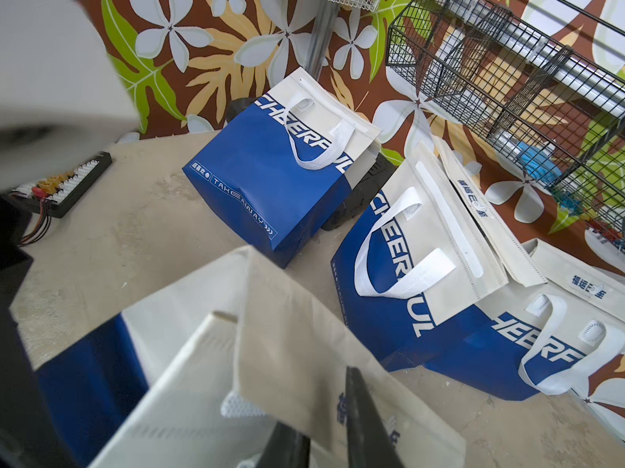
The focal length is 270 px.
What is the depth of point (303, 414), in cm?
7.2
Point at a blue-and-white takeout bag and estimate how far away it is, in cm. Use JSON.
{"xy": [285, 162], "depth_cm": 40.4}
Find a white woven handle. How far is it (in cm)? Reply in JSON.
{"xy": [434, 266], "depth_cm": 27.1}
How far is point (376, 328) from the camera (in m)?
0.35
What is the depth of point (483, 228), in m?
0.26
